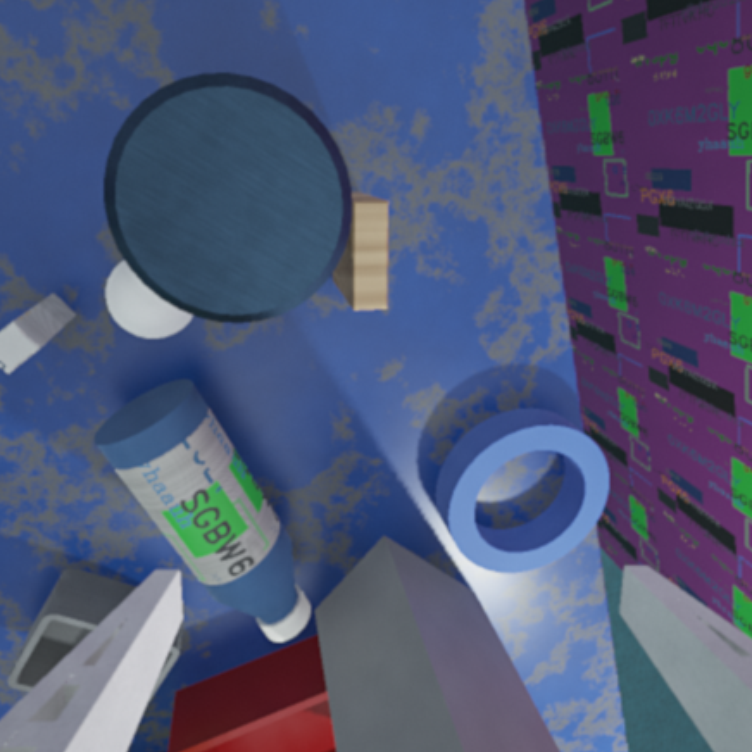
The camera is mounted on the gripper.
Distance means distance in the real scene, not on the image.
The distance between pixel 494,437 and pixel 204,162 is 23 centimetres.
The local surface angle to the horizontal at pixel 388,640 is 90 degrees.
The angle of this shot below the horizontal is 64 degrees.
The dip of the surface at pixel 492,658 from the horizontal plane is 90 degrees.
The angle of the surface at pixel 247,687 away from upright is 0 degrees.
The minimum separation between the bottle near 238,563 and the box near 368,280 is 9 centimetres.
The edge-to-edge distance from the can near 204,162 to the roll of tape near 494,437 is 16 centimetres.
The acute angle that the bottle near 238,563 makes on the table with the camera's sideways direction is 67 degrees.
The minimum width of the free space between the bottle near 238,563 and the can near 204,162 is 6 centimetres.
